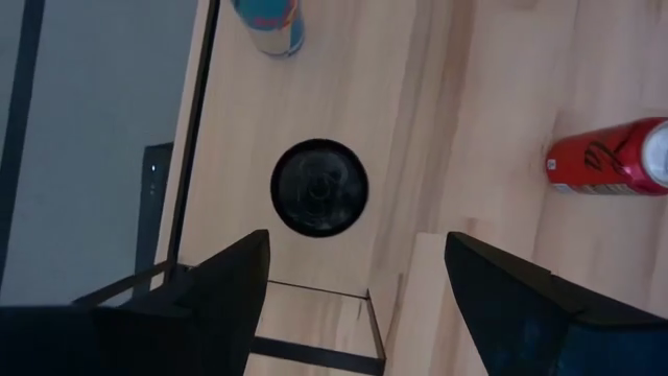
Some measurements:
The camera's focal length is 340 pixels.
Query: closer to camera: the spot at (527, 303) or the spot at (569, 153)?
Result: spot at (527, 303)
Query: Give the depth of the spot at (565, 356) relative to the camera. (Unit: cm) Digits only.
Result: 6.3
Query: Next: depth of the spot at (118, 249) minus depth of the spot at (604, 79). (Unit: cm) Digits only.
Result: 85.4
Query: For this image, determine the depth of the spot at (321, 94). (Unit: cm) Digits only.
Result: 34.0
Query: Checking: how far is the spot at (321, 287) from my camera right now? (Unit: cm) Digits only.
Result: 34.2
